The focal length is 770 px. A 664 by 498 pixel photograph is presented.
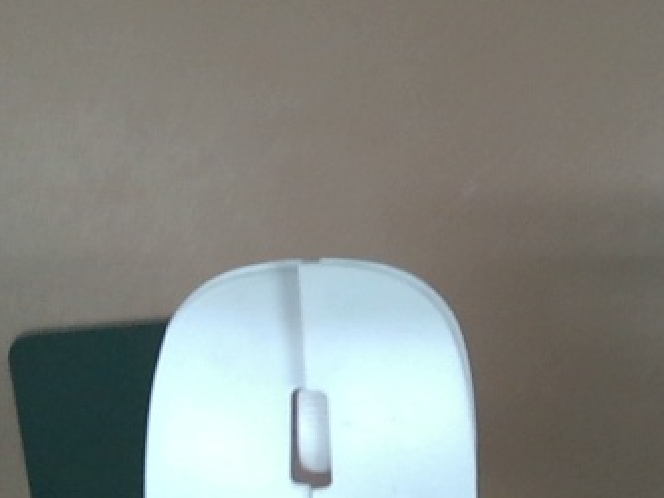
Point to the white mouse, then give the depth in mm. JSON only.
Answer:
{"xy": [312, 483], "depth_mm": 134}

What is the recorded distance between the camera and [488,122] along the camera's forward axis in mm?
301

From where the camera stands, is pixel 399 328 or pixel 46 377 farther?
pixel 46 377

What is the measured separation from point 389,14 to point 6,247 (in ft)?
0.584

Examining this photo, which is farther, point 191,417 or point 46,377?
point 46,377

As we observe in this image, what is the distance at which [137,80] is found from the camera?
311 mm

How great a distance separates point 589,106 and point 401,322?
19.8 centimetres

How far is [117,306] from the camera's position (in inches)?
12.41

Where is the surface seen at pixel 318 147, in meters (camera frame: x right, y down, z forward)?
(-0.005, -0.039, 0.306)

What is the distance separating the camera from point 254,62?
307 millimetres

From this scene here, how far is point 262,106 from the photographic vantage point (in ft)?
1.008

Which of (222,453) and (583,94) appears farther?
(583,94)

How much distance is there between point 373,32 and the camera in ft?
0.994

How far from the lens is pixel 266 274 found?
0.446 feet

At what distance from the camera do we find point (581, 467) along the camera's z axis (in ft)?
0.997

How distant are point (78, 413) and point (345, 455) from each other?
21.5cm

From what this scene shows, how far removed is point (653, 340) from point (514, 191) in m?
0.082

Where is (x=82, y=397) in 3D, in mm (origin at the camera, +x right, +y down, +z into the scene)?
(-102, 61, 317)
